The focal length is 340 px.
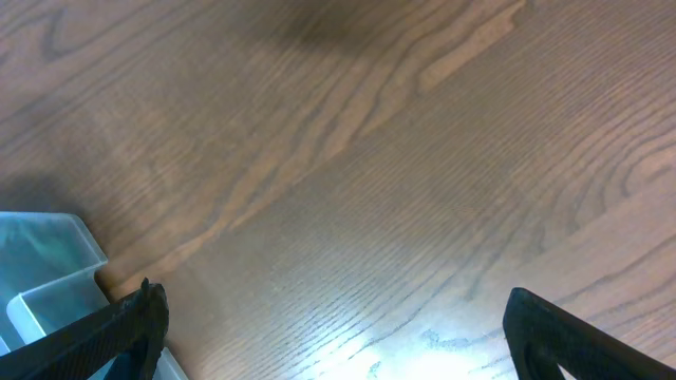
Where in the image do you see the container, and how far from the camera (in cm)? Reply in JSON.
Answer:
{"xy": [48, 285], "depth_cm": 27.1}

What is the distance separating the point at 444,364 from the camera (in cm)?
31.2

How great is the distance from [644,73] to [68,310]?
1.732 ft

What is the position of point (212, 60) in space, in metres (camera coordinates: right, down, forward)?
(-0.118, -0.124, 0.330)

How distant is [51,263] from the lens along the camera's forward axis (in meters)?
0.291

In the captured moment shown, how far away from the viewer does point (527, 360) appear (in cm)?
8.4

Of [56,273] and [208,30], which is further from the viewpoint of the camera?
[208,30]

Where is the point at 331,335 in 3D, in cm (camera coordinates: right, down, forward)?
(-0.4, 13.8, 32.1)

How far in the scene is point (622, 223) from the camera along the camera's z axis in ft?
0.976

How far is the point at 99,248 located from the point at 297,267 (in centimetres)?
20.2

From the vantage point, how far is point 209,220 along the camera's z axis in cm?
33.1

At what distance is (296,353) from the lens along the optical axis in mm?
324

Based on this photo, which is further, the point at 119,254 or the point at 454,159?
the point at 119,254

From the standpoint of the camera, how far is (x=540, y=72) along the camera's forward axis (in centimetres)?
30.3

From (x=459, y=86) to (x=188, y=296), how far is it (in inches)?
12.78

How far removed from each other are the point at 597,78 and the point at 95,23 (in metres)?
0.479

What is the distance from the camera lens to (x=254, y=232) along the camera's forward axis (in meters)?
0.327
